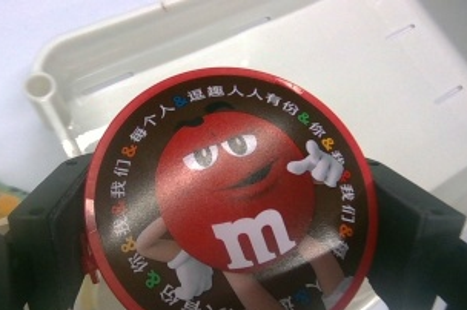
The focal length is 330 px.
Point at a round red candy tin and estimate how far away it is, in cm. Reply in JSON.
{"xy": [232, 200], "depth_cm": 8.0}
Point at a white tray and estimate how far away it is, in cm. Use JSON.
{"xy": [409, 65], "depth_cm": 26.8}
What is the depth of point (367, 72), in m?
0.26
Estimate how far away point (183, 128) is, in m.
0.09
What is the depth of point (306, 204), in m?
0.08
